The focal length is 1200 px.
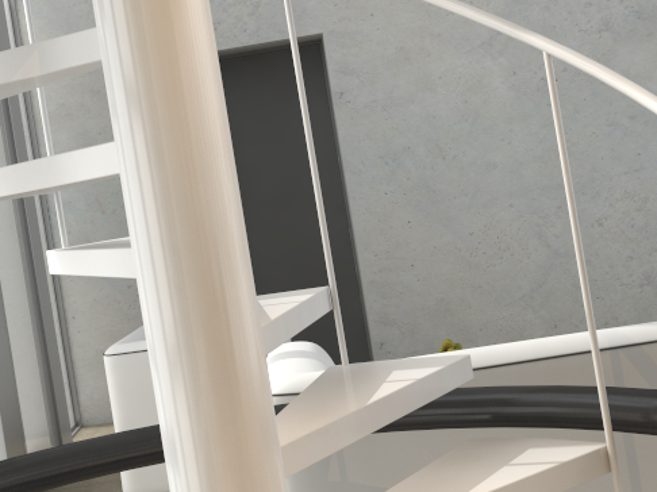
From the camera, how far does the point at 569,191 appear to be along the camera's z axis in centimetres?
267

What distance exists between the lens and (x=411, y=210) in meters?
7.15

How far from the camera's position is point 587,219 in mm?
7179

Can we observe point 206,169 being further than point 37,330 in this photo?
No

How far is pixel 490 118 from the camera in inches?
281

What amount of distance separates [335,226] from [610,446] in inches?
191

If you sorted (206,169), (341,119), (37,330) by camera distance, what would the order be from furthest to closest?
(341,119) → (37,330) → (206,169)

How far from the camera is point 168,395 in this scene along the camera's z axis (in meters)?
2.00

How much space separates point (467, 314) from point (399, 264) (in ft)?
1.61

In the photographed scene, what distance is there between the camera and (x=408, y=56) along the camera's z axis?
710cm

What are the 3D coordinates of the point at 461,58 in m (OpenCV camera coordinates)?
(0.78, -1.10, 7.10)

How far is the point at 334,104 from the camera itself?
710 cm

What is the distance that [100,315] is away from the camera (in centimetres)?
714

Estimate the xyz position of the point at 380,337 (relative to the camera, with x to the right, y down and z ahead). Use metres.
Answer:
(0.30, 0.54, 7.19)

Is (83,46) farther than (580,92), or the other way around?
(580,92)

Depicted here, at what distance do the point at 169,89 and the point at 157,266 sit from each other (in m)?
0.29

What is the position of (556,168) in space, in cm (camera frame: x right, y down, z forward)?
(132, -46, 716)

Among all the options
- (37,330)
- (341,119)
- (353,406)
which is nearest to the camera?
(353,406)

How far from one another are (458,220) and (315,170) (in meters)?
4.23

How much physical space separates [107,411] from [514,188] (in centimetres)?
275

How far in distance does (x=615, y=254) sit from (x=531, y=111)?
965 mm

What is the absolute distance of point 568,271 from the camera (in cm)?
719
